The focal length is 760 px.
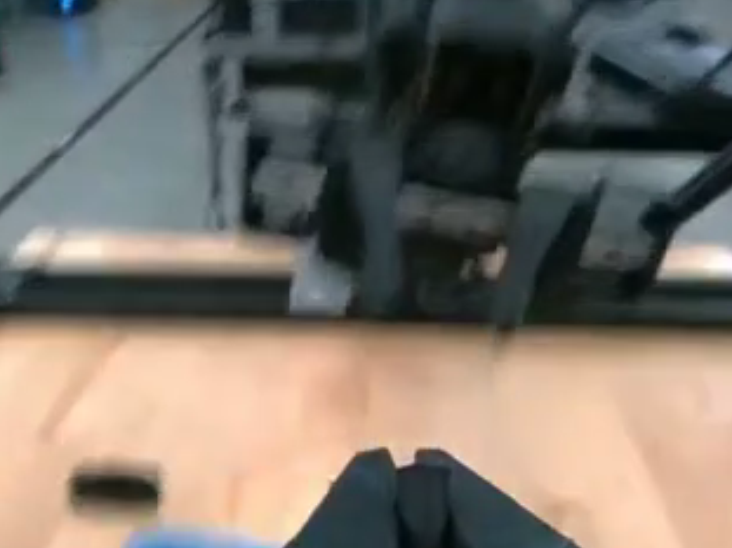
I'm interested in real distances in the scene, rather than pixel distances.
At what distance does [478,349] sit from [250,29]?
0.619 m

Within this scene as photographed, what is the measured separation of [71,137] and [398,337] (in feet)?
11.125

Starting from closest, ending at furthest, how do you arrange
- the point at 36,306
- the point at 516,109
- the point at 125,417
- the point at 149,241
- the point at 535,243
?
the point at 535,243, the point at 516,109, the point at 125,417, the point at 36,306, the point at 149,241

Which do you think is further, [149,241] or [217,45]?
[217,45]

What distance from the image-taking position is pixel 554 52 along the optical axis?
30.9cm

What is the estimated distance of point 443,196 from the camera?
12.86 inches

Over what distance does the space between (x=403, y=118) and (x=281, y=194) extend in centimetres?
6.1

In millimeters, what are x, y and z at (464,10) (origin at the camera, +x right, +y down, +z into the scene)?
(39, -105, 318)

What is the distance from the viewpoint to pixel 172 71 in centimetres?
468.6

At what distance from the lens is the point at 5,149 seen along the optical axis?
3.507 meters

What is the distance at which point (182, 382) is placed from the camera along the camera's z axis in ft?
1.894

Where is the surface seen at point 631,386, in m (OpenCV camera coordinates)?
(0.201, 0.086, 0.581)

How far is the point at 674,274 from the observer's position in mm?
712

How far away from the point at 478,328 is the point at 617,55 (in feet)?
2.100

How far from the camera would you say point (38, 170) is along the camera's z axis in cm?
327.8

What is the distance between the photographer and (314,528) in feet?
0.252

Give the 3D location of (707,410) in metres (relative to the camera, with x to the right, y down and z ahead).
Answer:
(0.247, 0.100, 0.556)

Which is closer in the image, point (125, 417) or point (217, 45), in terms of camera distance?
point (125, 417)

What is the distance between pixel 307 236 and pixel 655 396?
0.346m

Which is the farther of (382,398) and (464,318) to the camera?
(464,318)

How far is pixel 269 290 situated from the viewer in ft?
2.237

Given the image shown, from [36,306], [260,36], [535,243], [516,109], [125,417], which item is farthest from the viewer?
[260,36]

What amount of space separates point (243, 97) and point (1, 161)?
2747 mm
